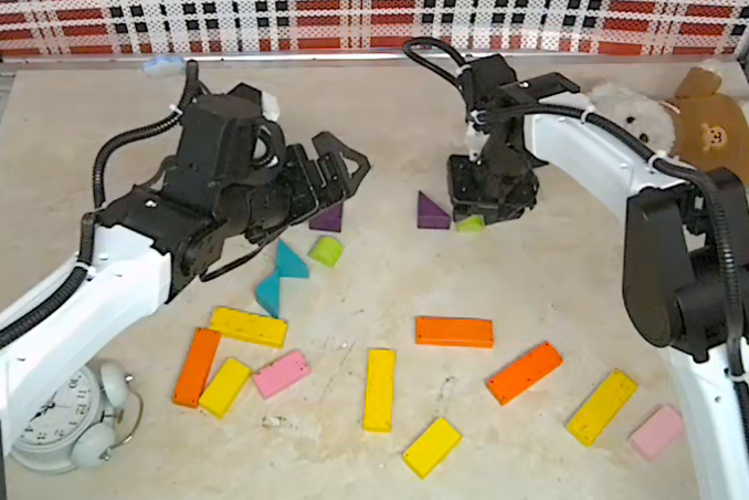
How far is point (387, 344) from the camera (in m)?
0.95
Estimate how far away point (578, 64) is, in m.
1.28
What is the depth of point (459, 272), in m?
1.00
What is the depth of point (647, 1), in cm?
121.7
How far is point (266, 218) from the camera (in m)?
0.73
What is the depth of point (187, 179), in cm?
65.6
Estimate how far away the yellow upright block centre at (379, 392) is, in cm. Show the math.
Edges: (379, 349), (379, 436)
Physical span ≈ 9.4 cm
Span in pixels = 436 - 349 = 87 px
Focal length ≈ 810 px
Distance from the camera = focal length * physical span / span in pixels = 810 * 9.4 / 87 = 87.5 cm
